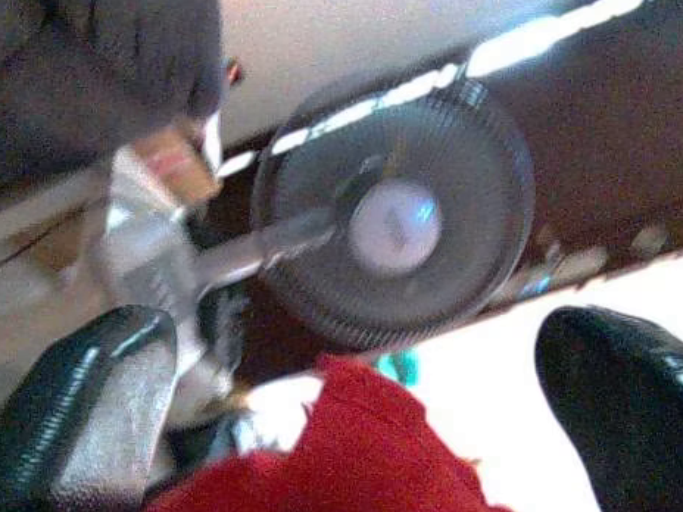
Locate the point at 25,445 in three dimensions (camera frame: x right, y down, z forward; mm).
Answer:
(-33, 19, 59)

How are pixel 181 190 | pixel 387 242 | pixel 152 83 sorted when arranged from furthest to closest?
pixel 181 190
pixel 152 83
pixel 387 242

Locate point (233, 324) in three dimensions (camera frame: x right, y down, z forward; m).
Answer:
(-0.165, 0.105, 0.895)

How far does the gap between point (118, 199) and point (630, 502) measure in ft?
2.92

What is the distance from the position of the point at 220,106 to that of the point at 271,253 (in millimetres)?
275

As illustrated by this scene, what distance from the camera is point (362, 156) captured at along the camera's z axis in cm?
71.7

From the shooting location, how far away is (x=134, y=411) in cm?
8.0

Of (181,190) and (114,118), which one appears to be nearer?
(114,118)

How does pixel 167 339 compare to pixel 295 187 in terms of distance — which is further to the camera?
pixel 295 187

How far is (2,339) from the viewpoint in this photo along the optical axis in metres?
0.81

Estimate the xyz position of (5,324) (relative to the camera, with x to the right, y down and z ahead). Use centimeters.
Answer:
(-47.5, 9.7, 81.3)

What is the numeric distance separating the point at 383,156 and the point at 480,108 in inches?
4.89

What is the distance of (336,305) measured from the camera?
0.77m

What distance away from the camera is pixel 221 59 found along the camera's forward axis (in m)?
0.87

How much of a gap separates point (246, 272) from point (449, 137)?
363mm

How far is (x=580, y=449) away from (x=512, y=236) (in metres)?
0.68

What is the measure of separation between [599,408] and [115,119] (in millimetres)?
897

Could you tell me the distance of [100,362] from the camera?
7.3cm

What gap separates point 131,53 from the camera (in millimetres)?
769

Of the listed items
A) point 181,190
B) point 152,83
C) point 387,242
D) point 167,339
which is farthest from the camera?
point 181,190

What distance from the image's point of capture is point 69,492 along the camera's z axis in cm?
6.0

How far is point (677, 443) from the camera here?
0.07 meters

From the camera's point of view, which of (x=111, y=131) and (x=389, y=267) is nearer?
(x=389, y=267)
